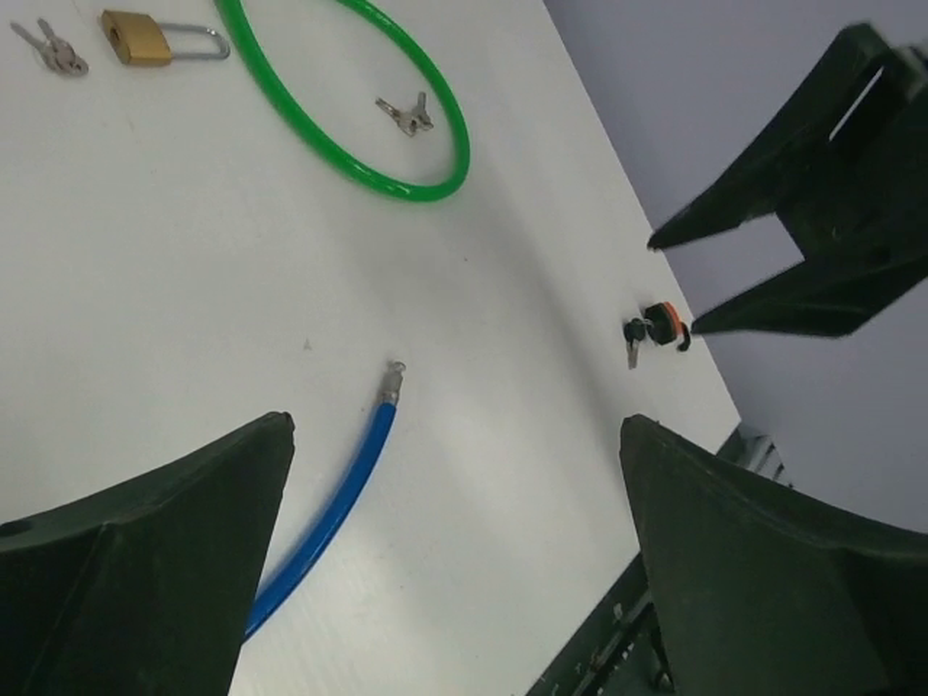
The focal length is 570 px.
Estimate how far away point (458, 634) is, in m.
0.351
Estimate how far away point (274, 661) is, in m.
0.277
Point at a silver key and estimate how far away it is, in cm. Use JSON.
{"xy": [413, 119], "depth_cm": 47.4}
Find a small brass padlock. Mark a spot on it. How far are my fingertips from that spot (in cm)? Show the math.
Where the fingertips would meet: pixel (454, 426), depth: about 14.9 cm
Small brass padlock: pixel (137, 36), depth: about 32.3 cm
Ahead = object depth - fingertip depth = 32.3 - 14.9 = 17.4 cm
Right of the fingertips: about -18.8 cm
Down from the fingertips: about -20.4 cm
Total distance = sqrt(ahead^2 + right^2 + down^2) = sqrt(17.4^2 + (-18.8)^2 + (-20.4)^2) = 32.7 cm
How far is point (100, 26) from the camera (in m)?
0.322
